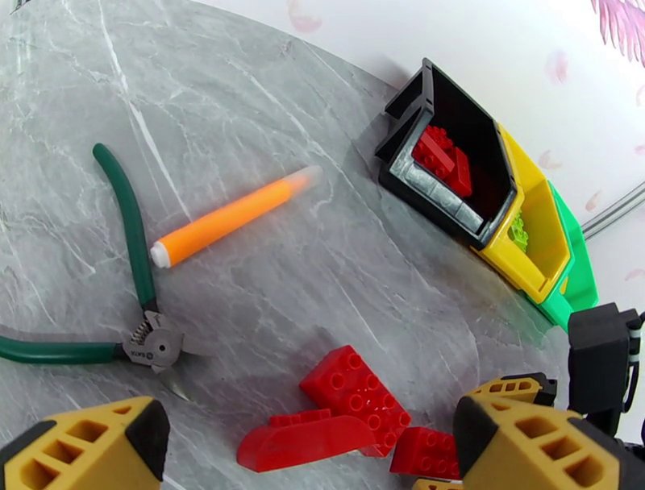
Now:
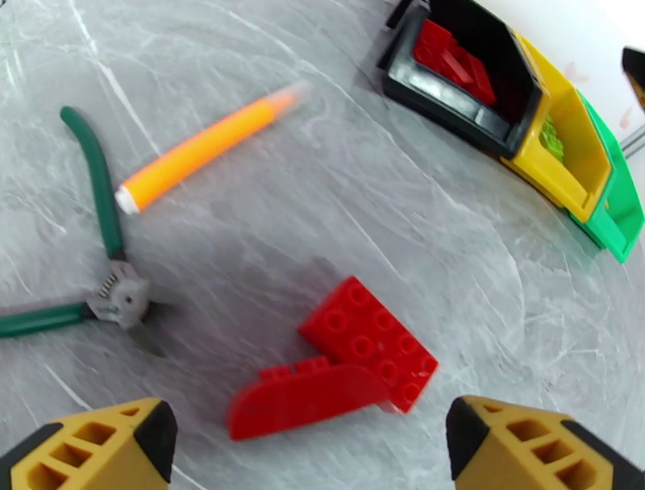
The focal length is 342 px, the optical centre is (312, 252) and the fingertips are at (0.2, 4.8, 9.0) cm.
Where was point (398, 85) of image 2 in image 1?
[396, 180]
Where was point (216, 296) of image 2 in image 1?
[234, 352]
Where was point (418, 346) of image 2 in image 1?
[396, 403]
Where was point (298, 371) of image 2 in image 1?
[308, 418]
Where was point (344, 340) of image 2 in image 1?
[343, 396]
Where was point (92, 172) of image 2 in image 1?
[125, 220]
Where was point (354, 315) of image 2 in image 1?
[351, 377]
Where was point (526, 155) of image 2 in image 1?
[494, 247]
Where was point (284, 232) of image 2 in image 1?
[292, 302]
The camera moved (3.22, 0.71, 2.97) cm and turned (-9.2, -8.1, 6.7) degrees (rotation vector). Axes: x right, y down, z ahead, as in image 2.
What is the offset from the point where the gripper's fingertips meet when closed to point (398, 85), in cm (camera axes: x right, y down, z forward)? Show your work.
In image 1: (396, 180)
Lens distortion: too large to triangulate
Depth by eye ≈ 20.0 cm
Right of the camera ≈ 5.7 cm
Down from the camera ≈ -11.1 cm
From the fingertips = (right, down, depth) − fingertips = (5.7, -11.1, 20.0) − (0.2, 4.8, 9.0) = (5.5, -15.9, 11.0) cm
Is that point where the fingertips would close? no
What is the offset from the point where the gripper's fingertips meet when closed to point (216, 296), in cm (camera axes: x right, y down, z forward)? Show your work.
In image 1: (234, 352)
Lens distortion: small
With the camera's turn undone = (234, 352) rotated by (9.2, 8.1, -6.7) degrees = (294, 298)
Disparity in x = 294 − 216 = 78 px
Pixels from centre = 294 − 312 = -18 px
Depth = (focal length × move right − pixels from centre × move ahead) / disparity = (342 × 3.22 − (-18) × 2.97) / 78 = (1101.24 − (-53.46)) / 78 = 1154.7 / 78 = 14.8 cm
Right of the camera ≈ -4.3 cm
Down from the camera ≈ 2.0 cm
From the fingertips = (right, down, depth) − fingertips = (-4.3, 2.0, 14.8) − (0.2, 4.8, 9.0) = (-4.5, -2.8, 5.8) cm
Is that point where the fingertips would close? no
